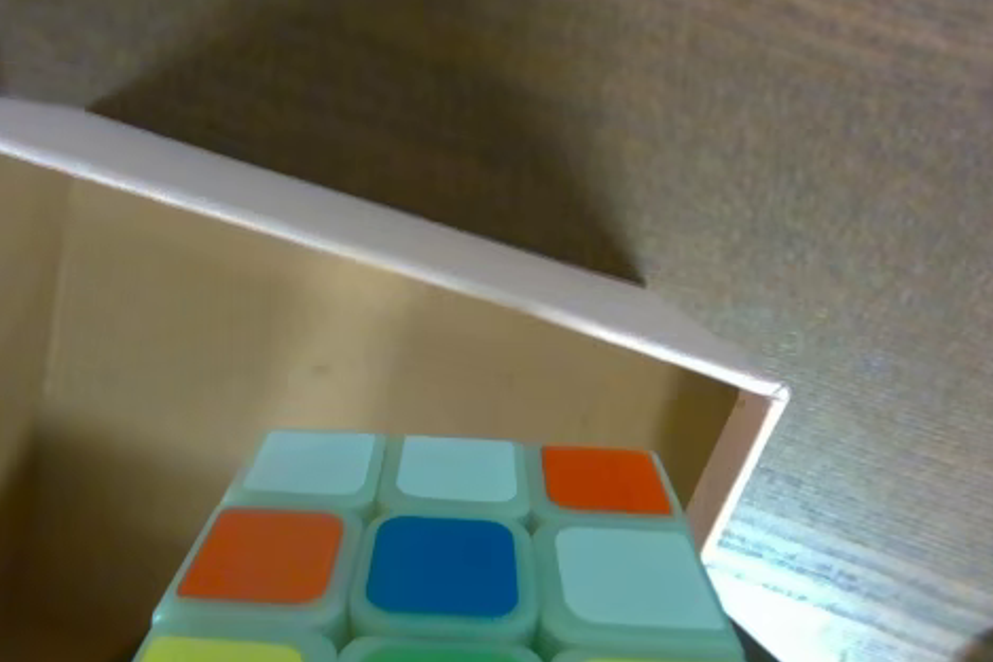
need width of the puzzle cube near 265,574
Around 1.8 centimeters

